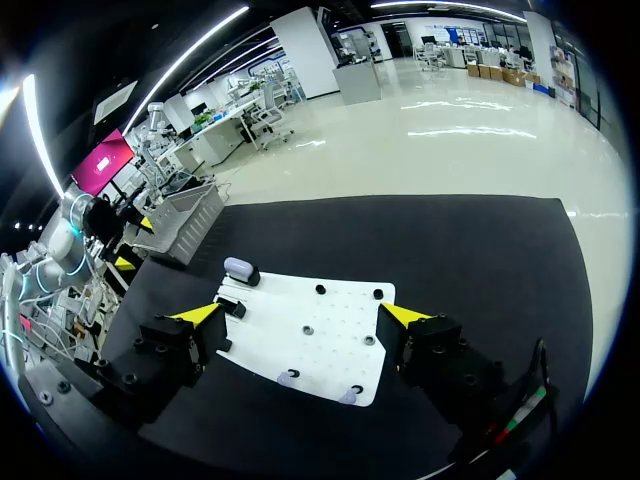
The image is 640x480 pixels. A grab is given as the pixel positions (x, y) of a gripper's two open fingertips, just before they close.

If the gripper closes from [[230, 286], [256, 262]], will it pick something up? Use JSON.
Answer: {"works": true}

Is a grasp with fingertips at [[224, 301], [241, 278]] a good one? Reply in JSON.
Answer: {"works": false, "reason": "finger_hits_object"}

